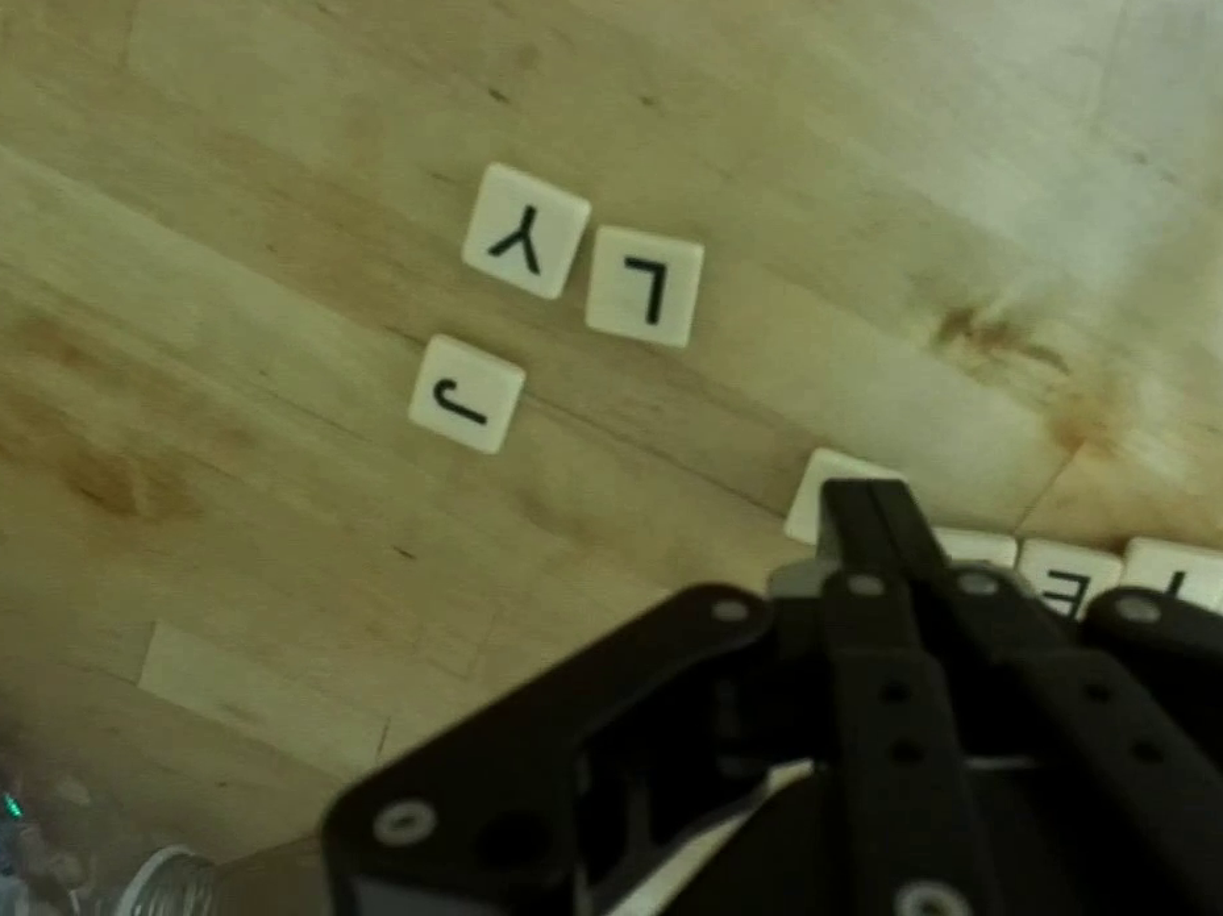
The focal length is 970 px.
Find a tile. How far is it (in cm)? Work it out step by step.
Location: (528, 220)
Edge pixels: (473, 212), (576, 251)
Size in pixels = √((576 − 473)² + (251 − 212)²) = 110 px
True size ≈ 1.9 cm
Distance = focal length × true size / size in pixels = 970 × 1.9 / 110 = 16.8 cm
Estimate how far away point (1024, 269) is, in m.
0.164
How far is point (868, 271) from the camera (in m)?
0.167
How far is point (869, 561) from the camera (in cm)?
13.6
